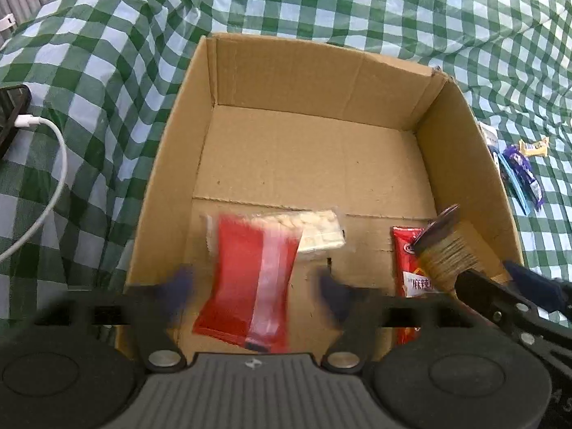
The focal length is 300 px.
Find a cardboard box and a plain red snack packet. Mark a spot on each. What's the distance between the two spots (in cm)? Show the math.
Cardboard box: at (274, 123), depth ~ 33.8 cm
Plain red snack packet: at (244, 311), depth ~ 13.8 cm
Difference in the image plane ~ 14.0 cm
Depth difference = 33.8 - 13.8 = 20.0 cm
Straight-line distance = sqrt(difference in the image plane**2 + depth difference**2) = sqrt(14.0**2 + 20.0**2) = 24.4 cm
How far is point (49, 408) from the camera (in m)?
0.036
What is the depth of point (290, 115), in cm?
34.6
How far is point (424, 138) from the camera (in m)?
0.320
